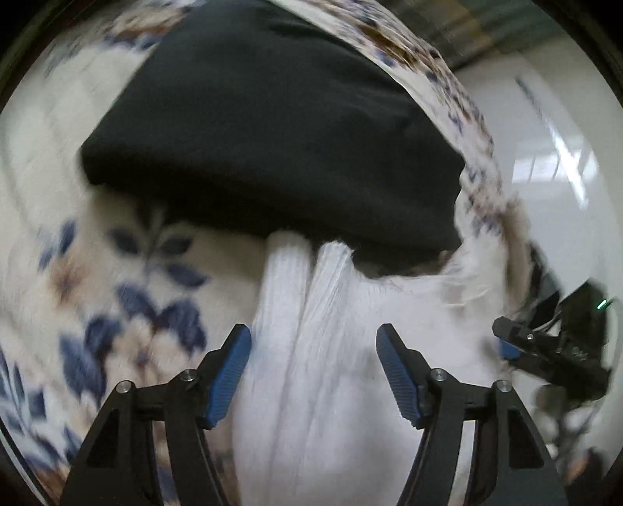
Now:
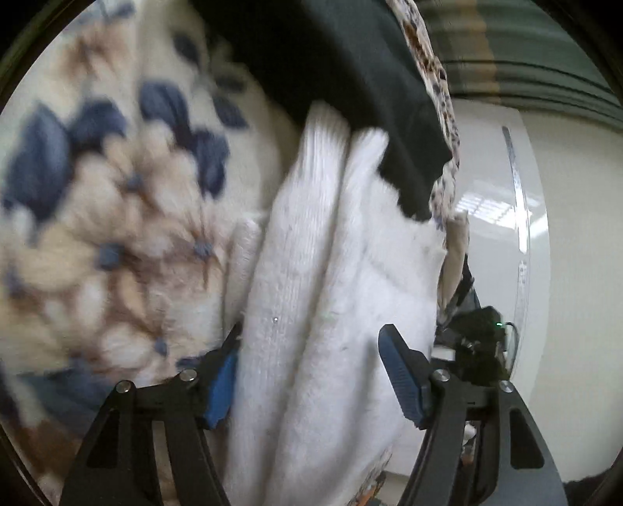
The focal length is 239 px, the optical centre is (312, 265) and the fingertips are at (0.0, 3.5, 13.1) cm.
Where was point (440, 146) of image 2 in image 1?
[446, 155]
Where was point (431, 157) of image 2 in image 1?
[437, 177]
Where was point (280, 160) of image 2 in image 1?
[250, 286]
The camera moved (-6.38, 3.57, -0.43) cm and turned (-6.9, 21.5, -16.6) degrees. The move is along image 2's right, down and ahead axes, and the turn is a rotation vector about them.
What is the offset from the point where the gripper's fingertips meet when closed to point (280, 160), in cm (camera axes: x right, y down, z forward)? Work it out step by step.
Same point in image 1: (250, 286)
Lens distortion: small
Corrected for the turn = (250, 286) rotated by (6.9, -21.5, 16.6) degrees = (139, 221)
Parallax in x = 139 - 280 = -141 px
Pixels from centre = 139 - 312 = -173 px
Depth = (focal length × move right - pixels from centre × move ahead) / parallax = (239 × (-6.38) - (-173) × (-0.43)) / (-141) = (-1524.82 - 74.39) / (-141) = -1599.21 / (-141) = 11.3 cm
Right of the camera ≈ -1.7 cm
Down from the camera ≈ -5.4 cm
From the fingertips = (right, down, depth) - fingertips = (-1.7, -5.4, 11.3) - (0.0, 3.5, 13.1) = (-1.7, -8.9, -1.8) cm
Would closing now pinch that exact spot? no
